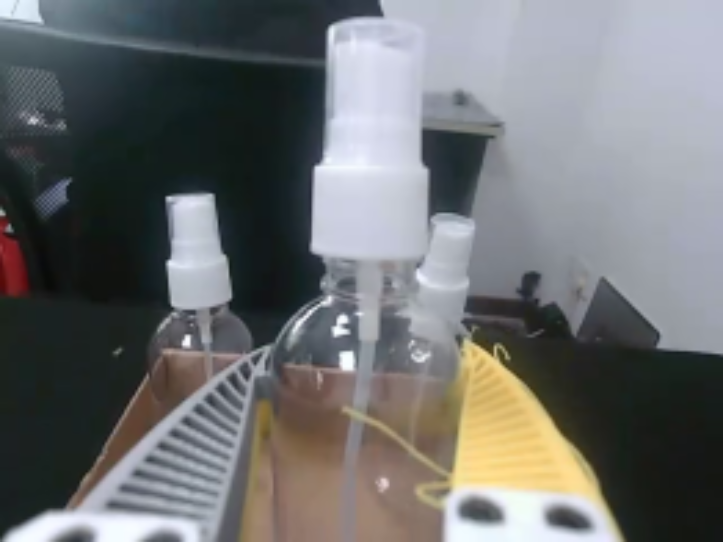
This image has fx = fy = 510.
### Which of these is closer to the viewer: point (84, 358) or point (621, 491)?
Should be point (621, 491).

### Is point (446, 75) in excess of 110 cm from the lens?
yes

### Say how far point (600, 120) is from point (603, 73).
Straight line: 13.0 cm.

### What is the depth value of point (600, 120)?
Somewhere near 144.0 cm.

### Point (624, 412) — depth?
Looks like 33.8 cm.

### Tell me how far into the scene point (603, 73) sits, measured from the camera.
Around 144.1 cm.

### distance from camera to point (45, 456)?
The depth is 26.2 cm.

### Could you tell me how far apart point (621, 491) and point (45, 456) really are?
About 30.3 cm, straight-line.

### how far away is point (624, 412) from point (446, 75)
Somewhere around 149.3 cm.

